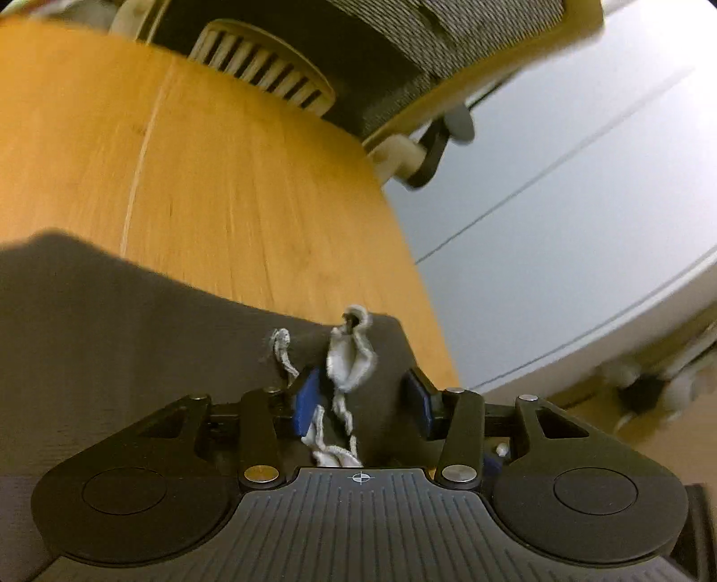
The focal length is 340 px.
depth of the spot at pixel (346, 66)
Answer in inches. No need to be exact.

13 in

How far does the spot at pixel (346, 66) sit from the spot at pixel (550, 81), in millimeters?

689 mm

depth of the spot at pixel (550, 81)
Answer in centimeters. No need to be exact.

65 cm

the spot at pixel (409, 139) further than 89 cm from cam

nope

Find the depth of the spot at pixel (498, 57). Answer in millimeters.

296 mm

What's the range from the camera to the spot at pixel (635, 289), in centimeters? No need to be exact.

46 cm

